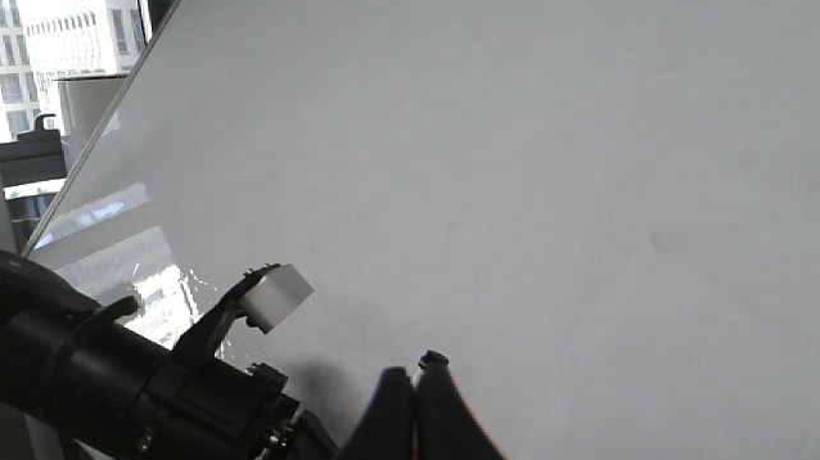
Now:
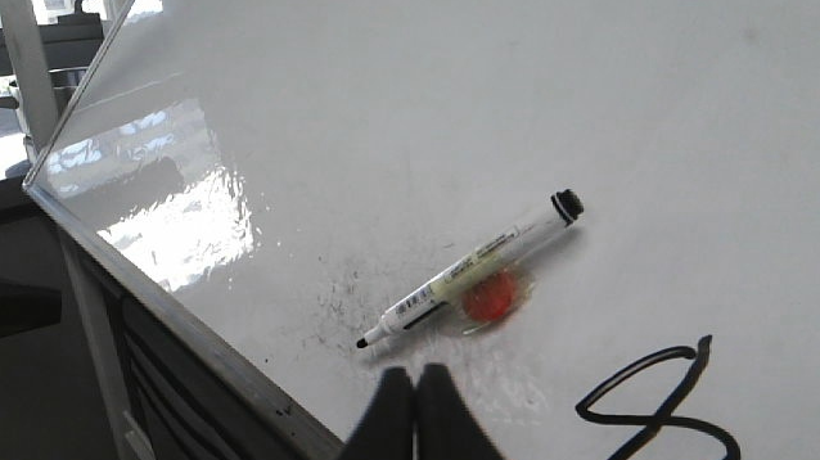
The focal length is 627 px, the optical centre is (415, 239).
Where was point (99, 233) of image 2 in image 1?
hidden
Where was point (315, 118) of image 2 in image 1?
hidden
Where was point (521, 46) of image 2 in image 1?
[462, 223]
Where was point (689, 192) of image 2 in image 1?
[611, 380]
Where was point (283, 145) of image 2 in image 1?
hidden
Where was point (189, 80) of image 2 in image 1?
[154, 221]
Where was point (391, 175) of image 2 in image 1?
[348, 337]
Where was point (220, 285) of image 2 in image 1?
hidden
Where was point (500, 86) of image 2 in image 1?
[445, 259]
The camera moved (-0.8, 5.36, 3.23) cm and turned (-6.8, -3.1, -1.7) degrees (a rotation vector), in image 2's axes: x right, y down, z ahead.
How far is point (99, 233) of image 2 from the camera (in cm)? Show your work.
In image 1: hidden, so can't triangulate
Depth by eye: about 63.1 cm
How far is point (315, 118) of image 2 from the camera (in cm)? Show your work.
In image 1: hidden, so can't triangulate
Depth by eye: about 46.4 cm
